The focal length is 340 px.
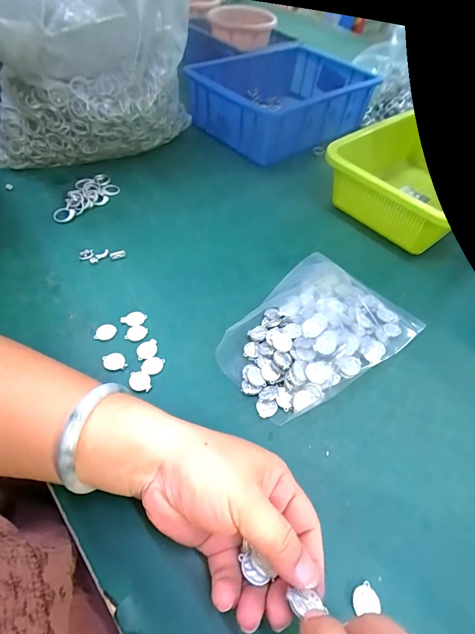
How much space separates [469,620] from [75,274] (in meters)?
0.424

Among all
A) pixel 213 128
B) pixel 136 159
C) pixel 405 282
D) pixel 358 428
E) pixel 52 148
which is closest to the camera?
pixel 358 428

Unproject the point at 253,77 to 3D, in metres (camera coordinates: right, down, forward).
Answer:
(0.031, -0.460, 0.651)

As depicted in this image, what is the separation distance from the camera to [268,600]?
0.181 metres

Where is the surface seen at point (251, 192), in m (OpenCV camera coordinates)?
(0.020, -0.182, 0.496)

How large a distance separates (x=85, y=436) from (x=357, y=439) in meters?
0.206

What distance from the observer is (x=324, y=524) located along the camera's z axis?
0.238m

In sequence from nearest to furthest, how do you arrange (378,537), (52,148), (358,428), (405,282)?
1. (378,537)
2. (358,428)
3. (405,282)
4. (52,148)

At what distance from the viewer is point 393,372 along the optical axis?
32.3 centimetres

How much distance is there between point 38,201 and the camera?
1.410ft

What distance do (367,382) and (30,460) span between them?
0.269 m

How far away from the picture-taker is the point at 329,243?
43.1cm

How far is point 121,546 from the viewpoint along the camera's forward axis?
22.0cm

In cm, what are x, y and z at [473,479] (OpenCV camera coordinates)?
(18.5, 12.7, 26.6)

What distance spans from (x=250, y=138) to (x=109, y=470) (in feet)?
1.677

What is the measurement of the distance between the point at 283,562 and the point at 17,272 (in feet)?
1.164

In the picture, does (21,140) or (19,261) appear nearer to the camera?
(19,261)

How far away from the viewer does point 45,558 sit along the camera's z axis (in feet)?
0.576

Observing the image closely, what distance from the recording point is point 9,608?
141 millimetres

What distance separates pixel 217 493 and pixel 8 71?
1.641 ft

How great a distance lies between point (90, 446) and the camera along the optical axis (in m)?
0.199

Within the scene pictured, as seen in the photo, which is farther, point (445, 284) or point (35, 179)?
point (35, 179)

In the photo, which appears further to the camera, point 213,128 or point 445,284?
point 213,128
